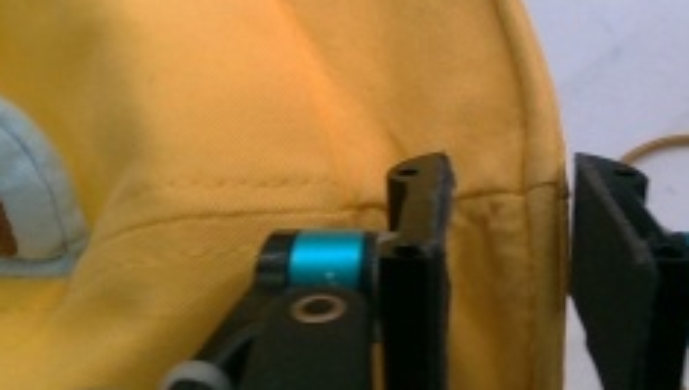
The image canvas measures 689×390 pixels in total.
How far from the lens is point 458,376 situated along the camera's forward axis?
0.366 ft

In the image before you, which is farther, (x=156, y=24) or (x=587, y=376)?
(x=587, y=376)

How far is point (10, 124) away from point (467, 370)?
0.12 meters

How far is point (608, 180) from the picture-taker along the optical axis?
3.59 inches

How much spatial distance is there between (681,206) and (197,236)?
10.48 inches

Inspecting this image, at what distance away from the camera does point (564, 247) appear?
0.10 m

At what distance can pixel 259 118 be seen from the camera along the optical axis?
0.454 ft

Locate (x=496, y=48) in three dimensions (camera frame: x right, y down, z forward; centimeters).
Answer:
(3.0, -2.9, 12.2)

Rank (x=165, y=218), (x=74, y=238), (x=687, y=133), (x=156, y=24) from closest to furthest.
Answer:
1. (x=165, y=218)
2. (x=156, y=24)
3. (x=74, y=238)
4. (x=687, y=133)

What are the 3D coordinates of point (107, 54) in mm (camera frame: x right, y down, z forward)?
(-49, -30, 142)

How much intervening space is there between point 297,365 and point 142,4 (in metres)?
0.11

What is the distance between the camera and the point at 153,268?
0.12 meters

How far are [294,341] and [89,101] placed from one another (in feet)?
0.33

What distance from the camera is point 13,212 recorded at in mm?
162

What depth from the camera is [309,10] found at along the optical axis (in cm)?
15.7

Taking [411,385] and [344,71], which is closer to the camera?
[411,385]

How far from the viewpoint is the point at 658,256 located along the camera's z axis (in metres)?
0.07

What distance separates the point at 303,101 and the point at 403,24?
0.03 meters

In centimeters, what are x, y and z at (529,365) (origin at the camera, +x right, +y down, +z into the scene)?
(3.1, 2.9, 10.5)

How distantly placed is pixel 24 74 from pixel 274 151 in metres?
0.07

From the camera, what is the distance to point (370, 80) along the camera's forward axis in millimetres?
145

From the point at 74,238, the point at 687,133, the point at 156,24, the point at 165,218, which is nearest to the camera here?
the point at 165,218

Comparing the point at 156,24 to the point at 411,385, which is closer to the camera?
the point at 411,385
